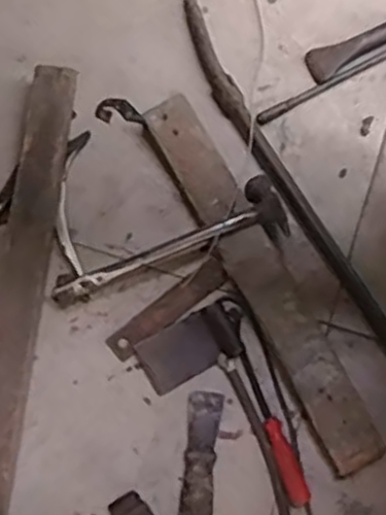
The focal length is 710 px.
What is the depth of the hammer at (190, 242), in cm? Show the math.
Edges: (56, 280), (283, 206)
True span across the view ≈ 26.4 cm
Apparent span = sqrt((283 - 56)^2 + (280 - 206)^2) = 239 px
Distance = focal length * true span / apparent span = 710 * 26.4 / 239 = 78.4 cm
